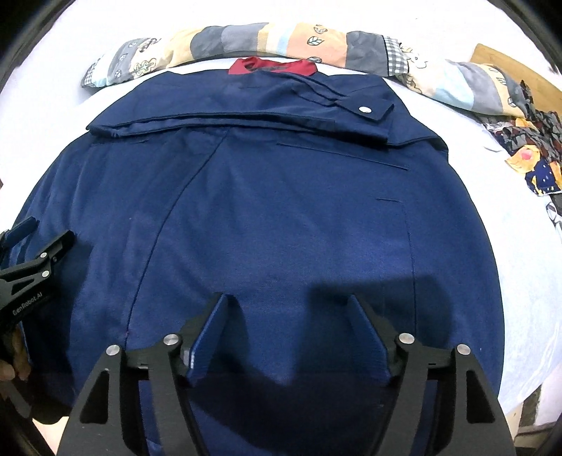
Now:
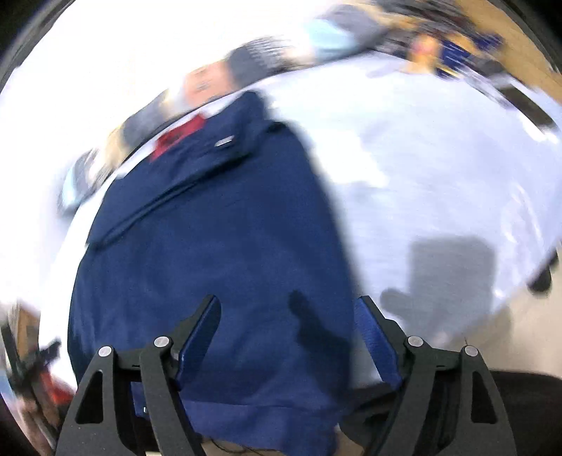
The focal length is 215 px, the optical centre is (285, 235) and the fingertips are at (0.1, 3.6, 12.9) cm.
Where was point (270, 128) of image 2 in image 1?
[432, 140]
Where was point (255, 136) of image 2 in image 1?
[411, 133]
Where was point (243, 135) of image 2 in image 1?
[391, 120]
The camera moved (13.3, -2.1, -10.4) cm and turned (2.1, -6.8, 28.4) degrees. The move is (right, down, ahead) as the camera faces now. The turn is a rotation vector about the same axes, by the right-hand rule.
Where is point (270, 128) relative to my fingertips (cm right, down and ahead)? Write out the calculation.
Match in image 1: (432, 140)
Lens distortion: too large to triangulate
Estimated depth ≈ 28.4 cm
Right of the camera ≈ -2.1 cm
Down from the camera ≈ -15.5 cm
From the fingertips = (right, down, depth) − fingertips = (-2.1, -15.5, 28.4) − (0.1, 3.6, 12.9) = (-2.2, -19.1, 15.5) cm
Would the fingertips close on that exact spot? no
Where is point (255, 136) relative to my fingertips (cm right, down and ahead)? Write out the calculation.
Match in image 1: (411, 133)
Lens distortion: too large to triangulate
Estimated depth ≈ 28.2 cm
Right of the camera ≈ -4.2 cm
Down from the camera ≈ -14.2 cm
From the fingertips = (right, down, depth) − fingertips = (-4.2, -14.2, 28.2) − (0.1, 3.6, 12.9) = (-4.3, -17.8, 15.3) cm
Would the fingertips close on that exact spot? no
